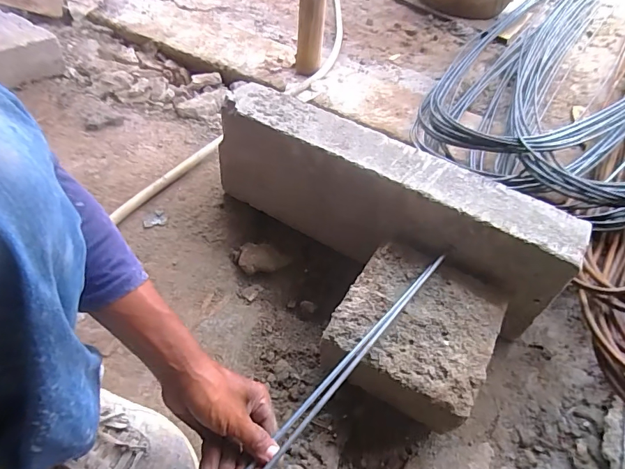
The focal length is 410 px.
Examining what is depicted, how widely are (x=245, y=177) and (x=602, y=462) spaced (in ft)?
2.266

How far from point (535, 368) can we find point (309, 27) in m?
0.869

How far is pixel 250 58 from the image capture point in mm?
1153

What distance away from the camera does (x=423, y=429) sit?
0.564 m

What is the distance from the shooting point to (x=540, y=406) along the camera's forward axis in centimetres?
60.1

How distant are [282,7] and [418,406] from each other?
1456mm

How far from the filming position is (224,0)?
4.860 feet

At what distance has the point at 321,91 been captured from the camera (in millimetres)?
1070

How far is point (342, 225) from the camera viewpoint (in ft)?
2.335

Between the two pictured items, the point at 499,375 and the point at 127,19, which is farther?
the point at 127,19

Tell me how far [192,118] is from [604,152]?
931 mm

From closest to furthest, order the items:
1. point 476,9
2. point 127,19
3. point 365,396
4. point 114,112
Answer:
1. point 365,396
2. point 114,112
3. point 127,19
4. point 476,9

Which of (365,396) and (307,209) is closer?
(365,396)

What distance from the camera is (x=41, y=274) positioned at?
207mm

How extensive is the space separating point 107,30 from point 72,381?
1253 millimetres

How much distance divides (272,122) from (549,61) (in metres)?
1.192

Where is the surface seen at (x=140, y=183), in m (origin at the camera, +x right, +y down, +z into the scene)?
(-0.343, -0.102, 0.820)

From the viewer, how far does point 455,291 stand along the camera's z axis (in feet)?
1.888

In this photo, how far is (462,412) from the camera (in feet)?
1.583

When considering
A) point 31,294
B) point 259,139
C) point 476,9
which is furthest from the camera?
point 476,9

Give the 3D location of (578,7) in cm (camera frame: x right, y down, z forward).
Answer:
(115.5, -98.5, 178.5)

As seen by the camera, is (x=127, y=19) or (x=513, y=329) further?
(x=127, y=19)

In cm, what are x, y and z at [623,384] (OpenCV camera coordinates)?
(39.6, 19.1, 52.4)
